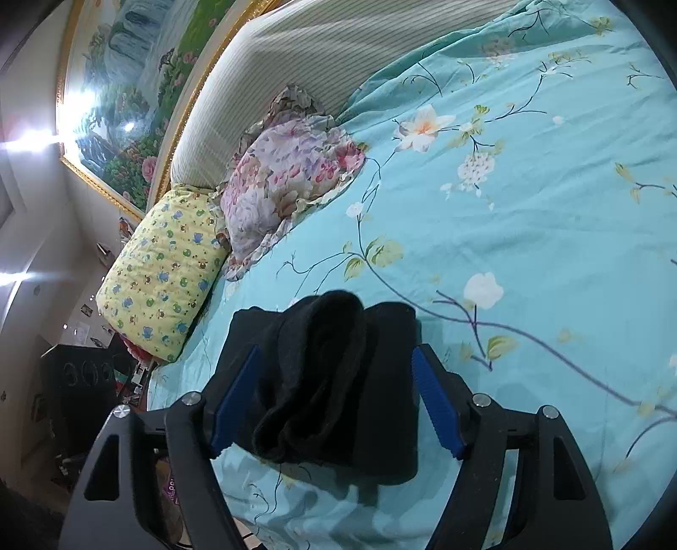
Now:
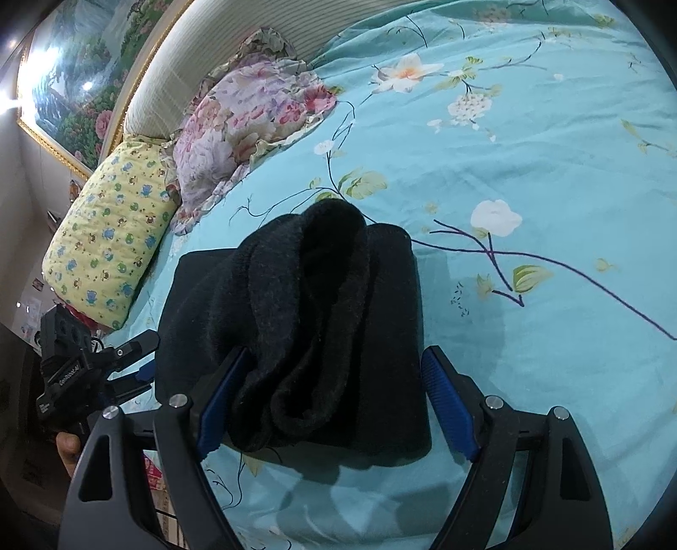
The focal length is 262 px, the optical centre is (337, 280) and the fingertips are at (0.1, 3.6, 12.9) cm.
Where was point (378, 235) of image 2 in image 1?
[382, 312]
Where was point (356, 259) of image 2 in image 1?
[356, 333]
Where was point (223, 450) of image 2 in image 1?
[265, 469]
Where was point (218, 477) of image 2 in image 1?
[259, 490]
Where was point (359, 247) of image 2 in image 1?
[358, 325]
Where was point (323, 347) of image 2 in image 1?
[329, 394]
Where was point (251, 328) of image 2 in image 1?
[279, 378]
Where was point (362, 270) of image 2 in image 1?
[360, 341]
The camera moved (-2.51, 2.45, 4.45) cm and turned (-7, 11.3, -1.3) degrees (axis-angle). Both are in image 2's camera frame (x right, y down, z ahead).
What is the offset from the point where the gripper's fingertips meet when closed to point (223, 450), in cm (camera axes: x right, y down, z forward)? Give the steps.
Match in image 1: (265, 469)
Lens distortion: too large to triangulate
Depth by eye: about 17.5 cm
Right of the camera: about -9.8 cm
Down from the camera: about 14.7 cm
Offset = (right, down, depth) - fingertips = (-9.8, 14.7, 17.5) - (0.1, 3.6, 12.9) = (-9.9, 11.1, 4.6) cm
Is that point where the fingertips would close? no
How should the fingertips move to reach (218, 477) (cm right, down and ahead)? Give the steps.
Match in image 1: (259, 490)
Lens distortion: too large to triangulate
Depth by eye: about 16.4 cm
Right of the camera: about -10.5 cm
Down from the camera: about 17.4 cm
Offset = (right, down, depth) - fingertips = (-10.5, 17.4, 16.4) - (0.1, 3.6, 12.9) = (-10.6, 13.8, 3.5) cm
Is that point where the fingertips would close? no
